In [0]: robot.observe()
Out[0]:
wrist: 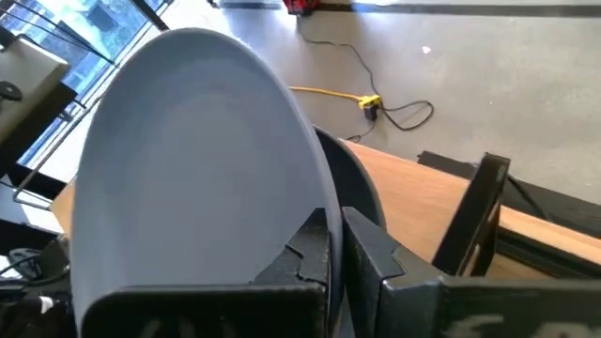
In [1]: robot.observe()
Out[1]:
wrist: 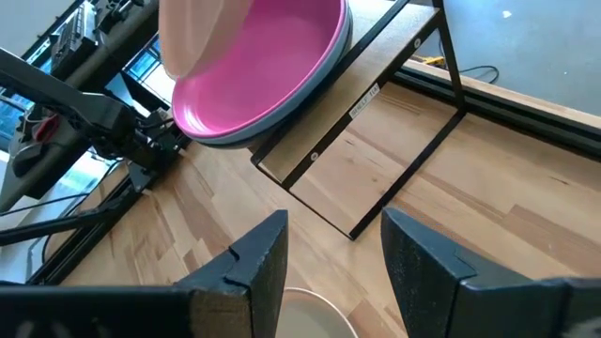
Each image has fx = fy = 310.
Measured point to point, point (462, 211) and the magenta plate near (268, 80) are 23.6 centimetres apart.
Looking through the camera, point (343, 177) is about 40.3 centimetres away.
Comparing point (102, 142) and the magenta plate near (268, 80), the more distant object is point (102, 142).
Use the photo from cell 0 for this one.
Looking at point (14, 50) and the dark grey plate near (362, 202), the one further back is point (14, 50).
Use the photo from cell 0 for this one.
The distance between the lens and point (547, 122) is 115.3 centimetres.
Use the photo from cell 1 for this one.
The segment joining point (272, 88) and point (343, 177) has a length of 16.8 centimetres.
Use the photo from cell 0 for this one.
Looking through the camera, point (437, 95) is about 141.6 centimetres away.
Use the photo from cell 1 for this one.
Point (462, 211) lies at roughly 31.0 centimetres from the camera.
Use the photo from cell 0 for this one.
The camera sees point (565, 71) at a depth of 121.5 centimetres.
